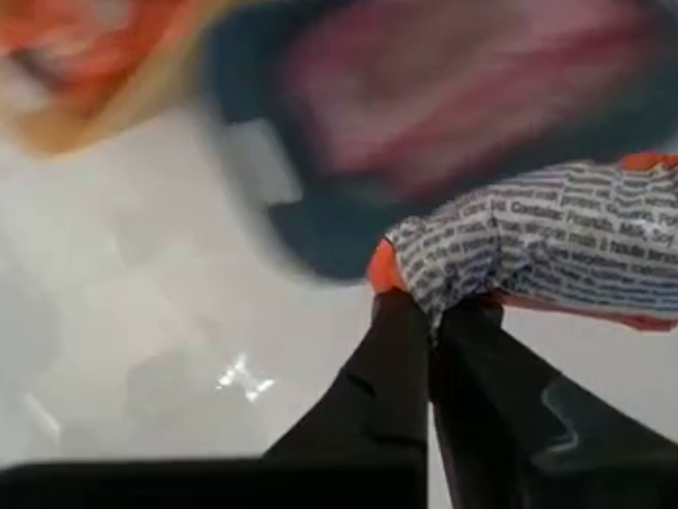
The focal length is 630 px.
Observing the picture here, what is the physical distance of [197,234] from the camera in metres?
0.306

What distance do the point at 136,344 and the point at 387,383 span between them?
291 millimetres

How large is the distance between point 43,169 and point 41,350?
0.106m

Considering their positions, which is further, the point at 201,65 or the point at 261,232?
the point at 261,232

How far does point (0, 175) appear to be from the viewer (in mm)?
333

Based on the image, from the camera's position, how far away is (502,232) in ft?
0.331

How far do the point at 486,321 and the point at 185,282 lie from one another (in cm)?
24.5

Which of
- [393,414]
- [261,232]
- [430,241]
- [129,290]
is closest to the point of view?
[393,414]

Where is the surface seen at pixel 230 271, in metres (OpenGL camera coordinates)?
(-0.051, -0.008, -0.307)

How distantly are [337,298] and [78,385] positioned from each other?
0.552 ft

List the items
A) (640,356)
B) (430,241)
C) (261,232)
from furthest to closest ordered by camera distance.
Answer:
1. (261,232)
2. (640,356)
3. (430,241)

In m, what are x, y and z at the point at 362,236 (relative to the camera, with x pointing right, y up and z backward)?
(0.010, 0.008, -0.267)

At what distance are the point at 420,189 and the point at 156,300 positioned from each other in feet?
0.499

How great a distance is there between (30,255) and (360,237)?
189mm

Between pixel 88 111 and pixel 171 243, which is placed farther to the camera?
pixel 171 243

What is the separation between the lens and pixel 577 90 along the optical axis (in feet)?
0.750

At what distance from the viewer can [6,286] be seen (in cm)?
35.8

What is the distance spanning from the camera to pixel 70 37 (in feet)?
0.794

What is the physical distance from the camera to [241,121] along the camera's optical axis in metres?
0.270

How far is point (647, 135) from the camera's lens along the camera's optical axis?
22.6 cm

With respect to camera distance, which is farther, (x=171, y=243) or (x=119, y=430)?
(x=119, y=430)

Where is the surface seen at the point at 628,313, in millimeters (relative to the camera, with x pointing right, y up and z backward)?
(47, -10, -101)

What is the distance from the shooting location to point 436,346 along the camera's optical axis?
9.0 centimetres
